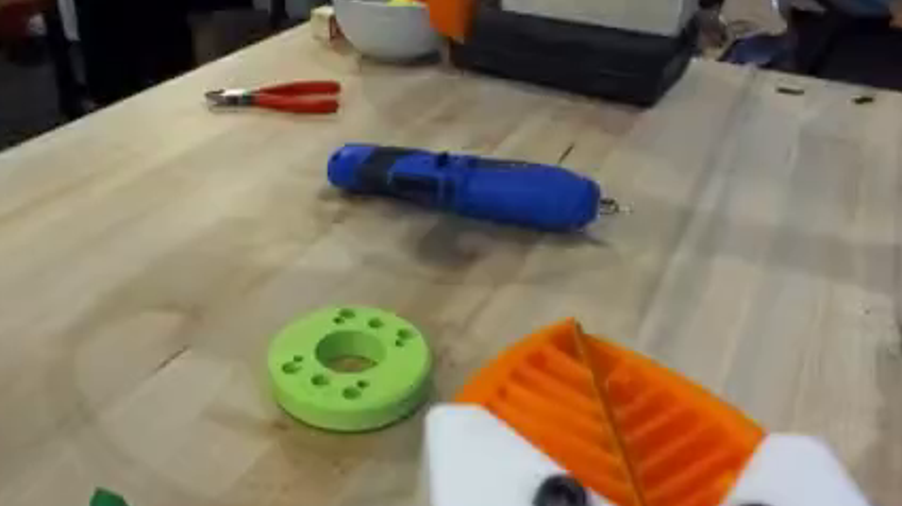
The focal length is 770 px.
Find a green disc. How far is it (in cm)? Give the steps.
Position in the image: (349, 358)
Endpoints: (269, 368), (430, 368)
Span in pixels = 430 - 269 = 161 px
Actual span ~ 8.6 cm
Distance = focal length * actual span / span in pixels = 770 * 8.6 / 161 = 41.1 cm
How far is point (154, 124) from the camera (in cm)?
72.4
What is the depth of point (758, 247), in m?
0.564
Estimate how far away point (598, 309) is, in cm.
49.6
